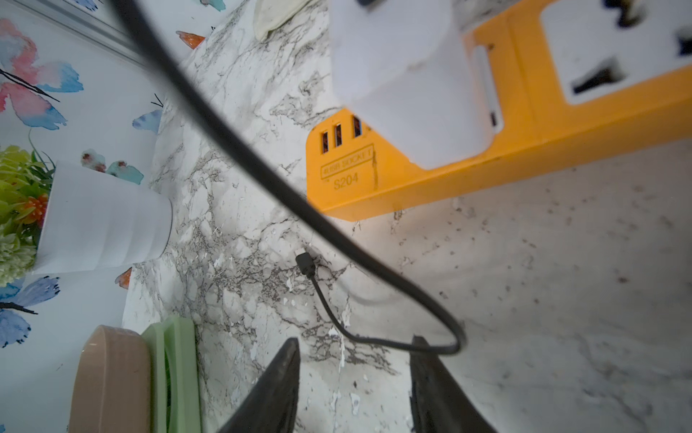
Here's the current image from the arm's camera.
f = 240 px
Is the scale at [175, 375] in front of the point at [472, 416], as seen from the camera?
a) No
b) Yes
a) No
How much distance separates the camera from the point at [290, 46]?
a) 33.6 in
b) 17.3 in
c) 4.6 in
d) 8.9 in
d) 8.9 in
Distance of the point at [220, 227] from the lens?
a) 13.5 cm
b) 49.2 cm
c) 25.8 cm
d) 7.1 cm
c) 25.8 cm
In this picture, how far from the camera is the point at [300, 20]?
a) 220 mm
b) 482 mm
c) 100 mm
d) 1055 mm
a) 220 mm
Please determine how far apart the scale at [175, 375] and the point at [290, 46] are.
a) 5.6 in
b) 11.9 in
b) 11.9 in
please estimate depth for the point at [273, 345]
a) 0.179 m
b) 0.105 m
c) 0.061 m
a) 0.179 m
